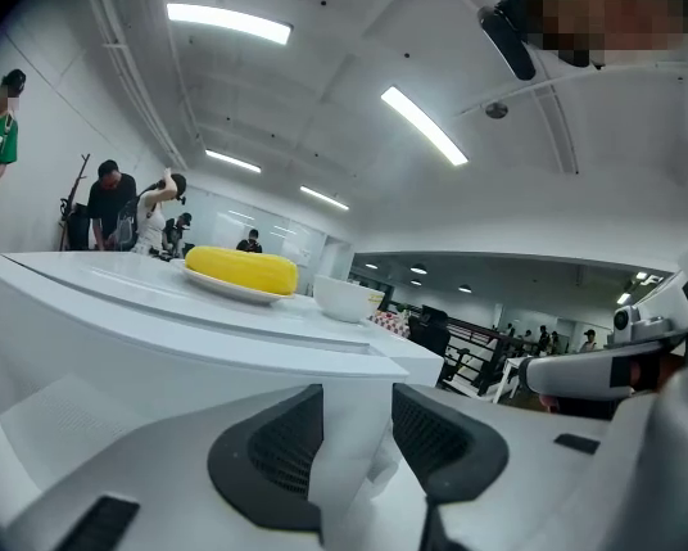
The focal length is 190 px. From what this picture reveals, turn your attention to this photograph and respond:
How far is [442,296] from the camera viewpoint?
5.452 meters

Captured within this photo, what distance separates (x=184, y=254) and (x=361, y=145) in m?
4.365

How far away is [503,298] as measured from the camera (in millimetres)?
4524

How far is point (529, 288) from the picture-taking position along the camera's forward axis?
13.522ft

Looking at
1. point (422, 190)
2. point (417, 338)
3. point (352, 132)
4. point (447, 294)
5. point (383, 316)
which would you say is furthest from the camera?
point (447, 294)

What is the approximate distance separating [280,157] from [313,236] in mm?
2284

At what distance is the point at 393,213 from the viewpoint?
4623 millimetres

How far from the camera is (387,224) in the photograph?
15.551 ft

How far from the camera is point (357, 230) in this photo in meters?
5.819

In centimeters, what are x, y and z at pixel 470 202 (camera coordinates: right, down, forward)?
(216.7, -131.7, 291.3)

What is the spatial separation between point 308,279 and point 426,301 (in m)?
3.641

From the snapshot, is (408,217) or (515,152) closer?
(515,152)

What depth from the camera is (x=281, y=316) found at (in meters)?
0.185

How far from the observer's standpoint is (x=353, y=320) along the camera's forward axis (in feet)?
0.779

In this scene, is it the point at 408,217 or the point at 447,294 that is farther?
the point at 447,294

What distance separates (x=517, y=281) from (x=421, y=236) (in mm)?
3542

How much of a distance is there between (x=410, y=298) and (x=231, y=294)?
20.243ft

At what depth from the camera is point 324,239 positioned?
5675mm

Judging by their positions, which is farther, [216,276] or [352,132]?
[352,132]

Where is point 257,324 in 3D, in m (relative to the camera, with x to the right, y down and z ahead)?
(-0.068, 0.037, 0.143)

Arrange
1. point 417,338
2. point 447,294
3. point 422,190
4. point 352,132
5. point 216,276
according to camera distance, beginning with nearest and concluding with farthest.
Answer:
point 216,276
point 417,338
point 352,132
point 422,190
point 447,294

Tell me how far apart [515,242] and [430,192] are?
2.064 metres

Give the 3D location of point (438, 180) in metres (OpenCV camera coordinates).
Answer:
(1.906, -1.999, 3.574)
